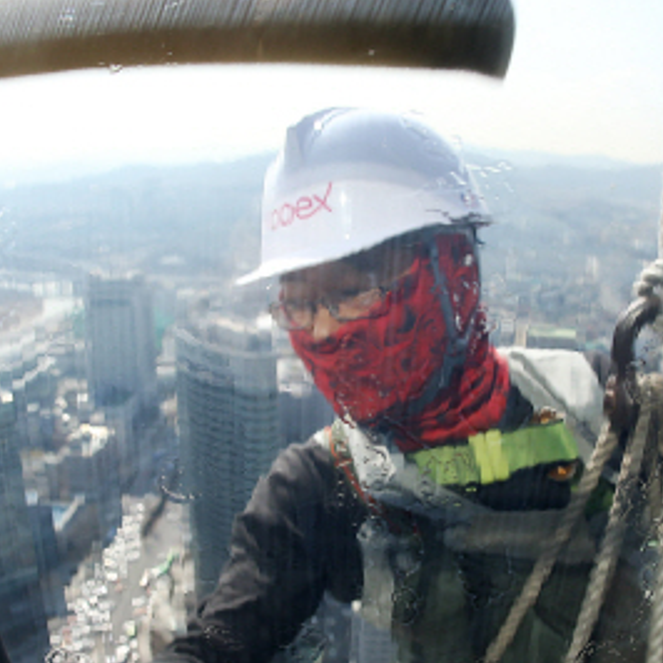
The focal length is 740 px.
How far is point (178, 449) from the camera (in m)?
0.864
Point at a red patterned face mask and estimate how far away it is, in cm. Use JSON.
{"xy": [417, 355], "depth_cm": 77.4}
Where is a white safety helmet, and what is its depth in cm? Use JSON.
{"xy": [360, 188], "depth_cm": 73.1}
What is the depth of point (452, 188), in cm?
74.7
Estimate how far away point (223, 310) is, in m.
0.818
